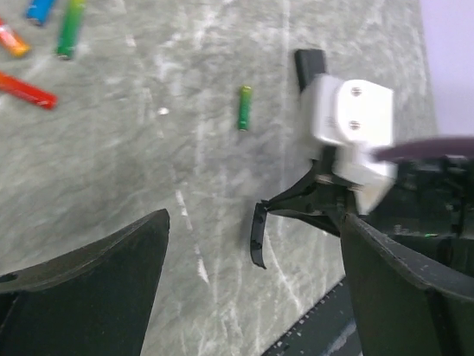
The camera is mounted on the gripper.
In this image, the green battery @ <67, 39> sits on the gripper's left.
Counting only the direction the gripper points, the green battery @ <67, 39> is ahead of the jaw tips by 13 cm.
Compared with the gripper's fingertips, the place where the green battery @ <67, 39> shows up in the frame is higher.
